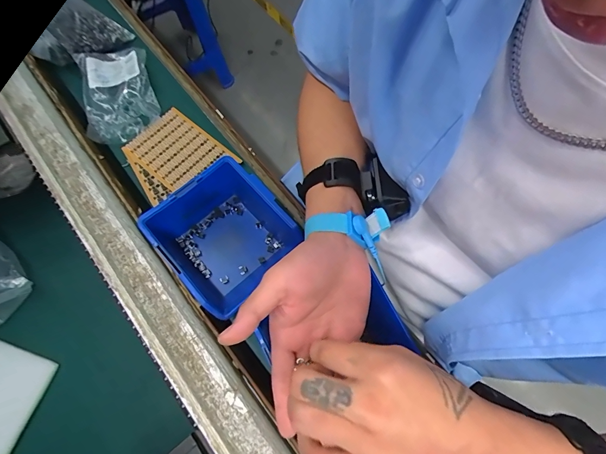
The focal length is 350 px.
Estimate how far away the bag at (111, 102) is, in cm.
47.3
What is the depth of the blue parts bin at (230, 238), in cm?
38.0
